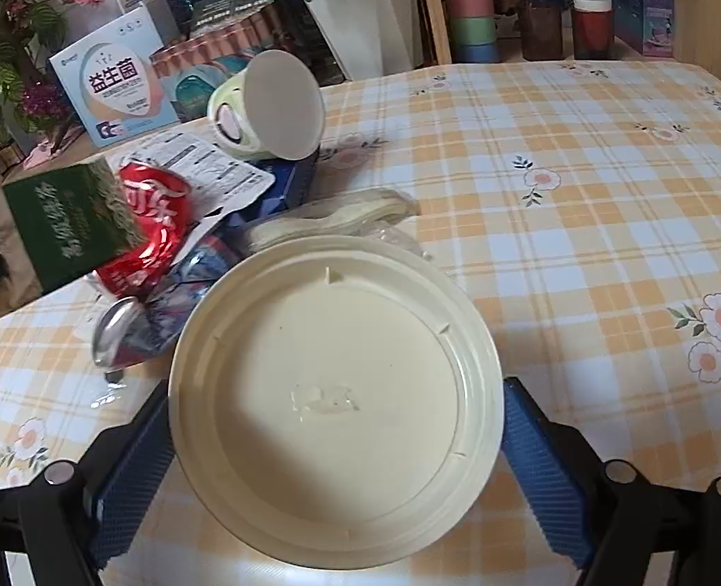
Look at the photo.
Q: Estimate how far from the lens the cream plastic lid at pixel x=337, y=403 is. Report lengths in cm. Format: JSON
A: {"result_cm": 11.6}
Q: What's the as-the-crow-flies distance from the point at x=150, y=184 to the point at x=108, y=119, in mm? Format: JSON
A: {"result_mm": 637}
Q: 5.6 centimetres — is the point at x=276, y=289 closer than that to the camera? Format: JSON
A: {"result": false}
